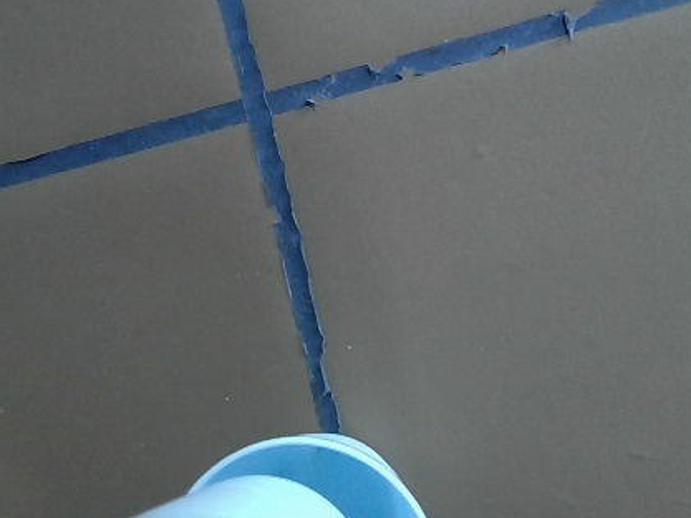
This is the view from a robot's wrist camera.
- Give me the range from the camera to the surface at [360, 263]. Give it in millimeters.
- About 299 mm from the camera.
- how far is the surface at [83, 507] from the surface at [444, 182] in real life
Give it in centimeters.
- roughly 19.0 cm
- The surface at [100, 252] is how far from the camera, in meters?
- Depth: 0.305 m.
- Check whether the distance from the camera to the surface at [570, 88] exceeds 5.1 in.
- yes
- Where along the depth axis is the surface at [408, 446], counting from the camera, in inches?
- It's 11.7 in away.
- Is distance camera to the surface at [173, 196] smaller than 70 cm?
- yes
